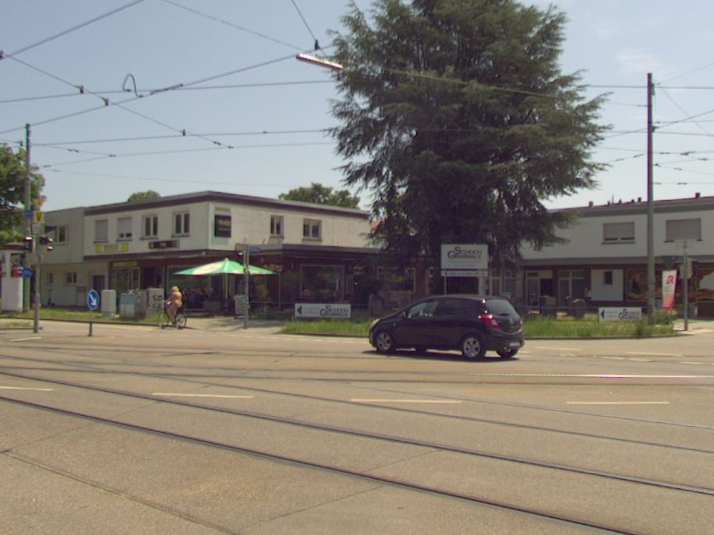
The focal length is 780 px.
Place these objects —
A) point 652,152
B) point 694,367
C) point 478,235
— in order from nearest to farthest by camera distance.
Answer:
point 694,367
point 652,152
point 478,235

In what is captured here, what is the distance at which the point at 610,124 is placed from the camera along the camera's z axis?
3954 cm

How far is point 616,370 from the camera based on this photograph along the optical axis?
49.8 ft

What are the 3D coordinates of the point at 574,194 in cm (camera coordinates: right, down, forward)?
(1093, -360, 3928)

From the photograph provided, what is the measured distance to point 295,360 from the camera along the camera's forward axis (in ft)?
55.4

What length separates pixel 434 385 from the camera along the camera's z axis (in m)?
12.4

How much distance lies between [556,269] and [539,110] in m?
20.9

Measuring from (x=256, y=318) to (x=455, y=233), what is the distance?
1142cm

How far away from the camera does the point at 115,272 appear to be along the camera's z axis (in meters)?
55.2

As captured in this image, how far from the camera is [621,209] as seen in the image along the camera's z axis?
50435 millimetres

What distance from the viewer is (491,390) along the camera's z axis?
38.2 ft

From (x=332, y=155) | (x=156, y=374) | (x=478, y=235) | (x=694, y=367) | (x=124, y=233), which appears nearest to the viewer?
(x=156, y=374)

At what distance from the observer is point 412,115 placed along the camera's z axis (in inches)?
1445

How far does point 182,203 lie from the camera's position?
4606 centimetres

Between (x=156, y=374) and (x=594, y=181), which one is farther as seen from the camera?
(x=594, y=181)

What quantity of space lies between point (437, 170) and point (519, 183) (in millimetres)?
7285

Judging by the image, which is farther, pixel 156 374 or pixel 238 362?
pixel 238 362

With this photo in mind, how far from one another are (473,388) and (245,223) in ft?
118

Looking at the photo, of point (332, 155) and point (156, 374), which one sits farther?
point (332, 155)

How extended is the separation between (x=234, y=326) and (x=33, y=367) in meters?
19.8

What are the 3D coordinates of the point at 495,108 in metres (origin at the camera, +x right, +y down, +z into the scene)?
(6.59, -7.37, 37.00)

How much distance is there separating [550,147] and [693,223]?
16.4 metres

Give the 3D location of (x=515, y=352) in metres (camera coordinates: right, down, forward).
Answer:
(3.40, 1.76, 16.71)
